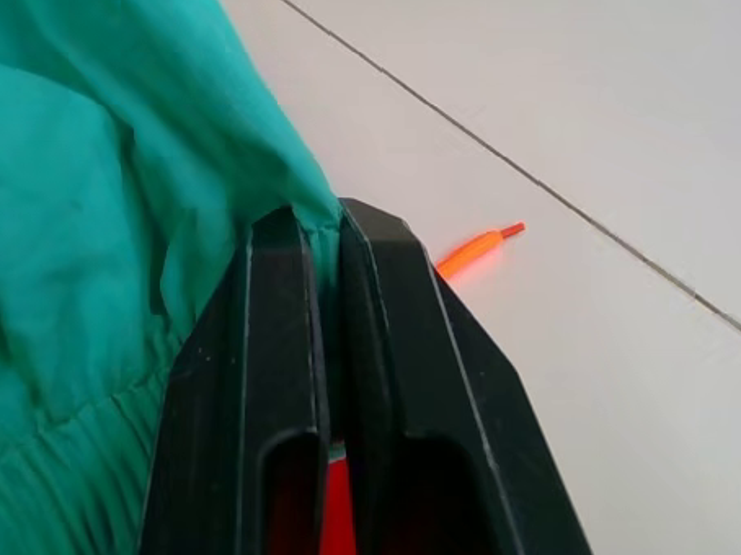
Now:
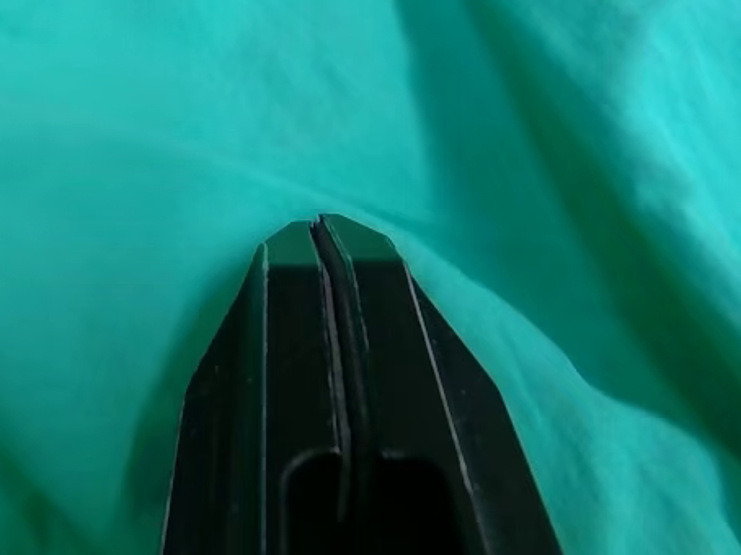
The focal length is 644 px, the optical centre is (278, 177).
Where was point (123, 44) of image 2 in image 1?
out of view
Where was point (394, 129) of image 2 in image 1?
out of view
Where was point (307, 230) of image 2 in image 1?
on the gripper
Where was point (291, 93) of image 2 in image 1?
out of view
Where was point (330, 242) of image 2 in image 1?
on the gripper
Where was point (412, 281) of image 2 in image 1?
on the gripper
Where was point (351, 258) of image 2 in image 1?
on the gripper
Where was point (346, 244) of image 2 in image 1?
on the gripper
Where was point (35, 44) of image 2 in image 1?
out of view
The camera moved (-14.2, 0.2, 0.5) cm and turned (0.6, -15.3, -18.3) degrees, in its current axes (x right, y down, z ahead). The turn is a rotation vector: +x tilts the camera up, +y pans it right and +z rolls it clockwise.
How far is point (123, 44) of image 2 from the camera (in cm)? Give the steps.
Same point in image 1: out of view, so can't triangulate
Depth ≈ 12.0 cm
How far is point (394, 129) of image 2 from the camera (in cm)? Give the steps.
Same point in image 1: out of view, so can't triangulate
Depth ≈ 11.9 cm
